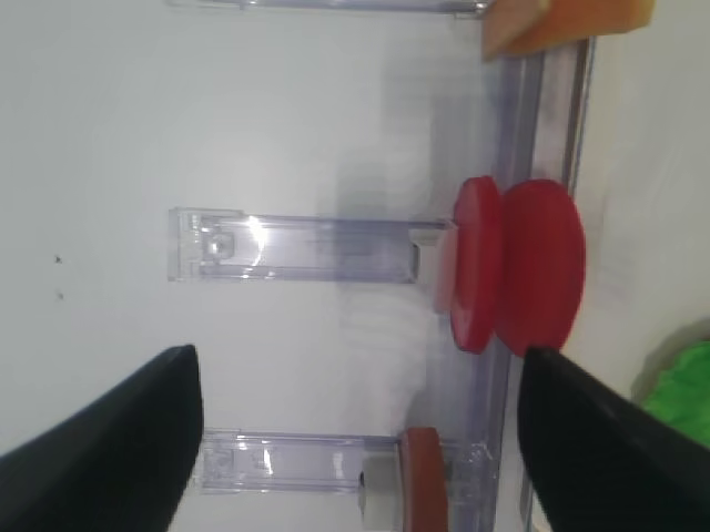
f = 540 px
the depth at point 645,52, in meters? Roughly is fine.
0.27 m.
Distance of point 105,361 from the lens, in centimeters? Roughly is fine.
31 cm.
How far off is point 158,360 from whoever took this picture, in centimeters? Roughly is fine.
11 cm.
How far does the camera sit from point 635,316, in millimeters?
299 mm.
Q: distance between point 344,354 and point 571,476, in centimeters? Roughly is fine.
22 cm.
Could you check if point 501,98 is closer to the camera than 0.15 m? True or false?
False.
